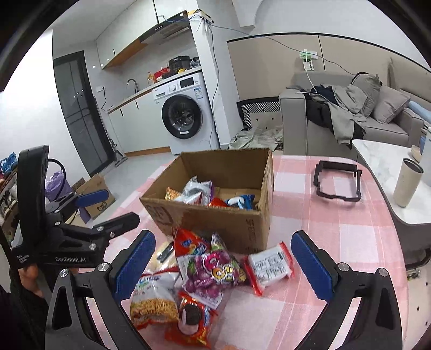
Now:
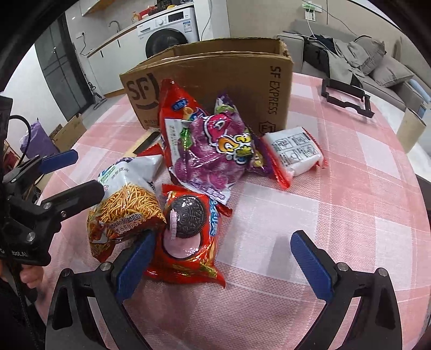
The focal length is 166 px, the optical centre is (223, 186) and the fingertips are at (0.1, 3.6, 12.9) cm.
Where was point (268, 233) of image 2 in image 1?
[244, 323]
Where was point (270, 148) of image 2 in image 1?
[251, 268]
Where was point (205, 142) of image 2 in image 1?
[204, 271]
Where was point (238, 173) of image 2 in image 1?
[227, 286]
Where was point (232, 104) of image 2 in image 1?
[222, 241]
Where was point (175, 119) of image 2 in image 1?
[183, 256]
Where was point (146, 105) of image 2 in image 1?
[162, 222]
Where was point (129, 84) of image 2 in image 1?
[148, 206]
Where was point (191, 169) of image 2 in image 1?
[195, 287]
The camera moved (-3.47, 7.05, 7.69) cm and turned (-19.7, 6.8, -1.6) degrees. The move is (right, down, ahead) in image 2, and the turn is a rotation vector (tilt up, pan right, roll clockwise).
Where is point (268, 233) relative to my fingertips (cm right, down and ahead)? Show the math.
Match in image 1: (244, 323)
Lens distortion: too large to triangulate
Depth by eye ≈ 12.2 cm
Right of the camera ≈ 3.5 cm
Down from the camera ≈ 3.6 cm
Offset = (right, down, depth) - fingertips = (3.5, 3.6, 12.2) - (0.1, 3.6, 12.9) = (3.4, 0.0, -0.7) cm
Between the fingers? maybe
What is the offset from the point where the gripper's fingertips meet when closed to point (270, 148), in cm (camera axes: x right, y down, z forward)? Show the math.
Match in image 1: (251, 268)
Lens distortion: too large to triangulate
Depth by eye ≈ 14.7 cm
Right of the camera ≈ 4.4 cm
Down from the camera ≈ -3.5 cm
Offset = (right, down, depth) - fingertips = (4.4, -3.5, 14.7) - (0.1, 3.6, 12.9) = (4.3, -7.1, 1.8) cm
Between the fingers? no
